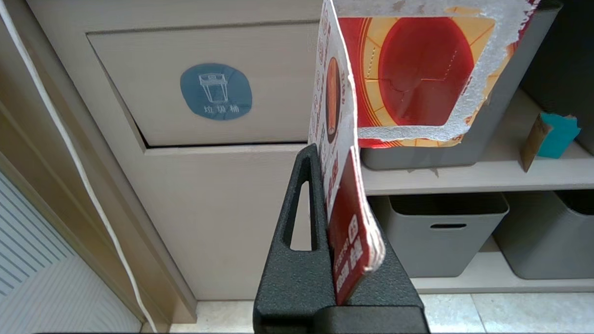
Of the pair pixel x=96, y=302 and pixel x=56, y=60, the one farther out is pixel x=96, y=302.
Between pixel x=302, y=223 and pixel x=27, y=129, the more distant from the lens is pixel x=302, y=223.
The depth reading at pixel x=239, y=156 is 0.530 m.
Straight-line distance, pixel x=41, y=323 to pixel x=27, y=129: 0.311 m.
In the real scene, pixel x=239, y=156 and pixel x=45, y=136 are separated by 0.274 m, point to point.
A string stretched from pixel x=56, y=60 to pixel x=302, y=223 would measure 0.481 m.
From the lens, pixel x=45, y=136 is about 0.444 m away.
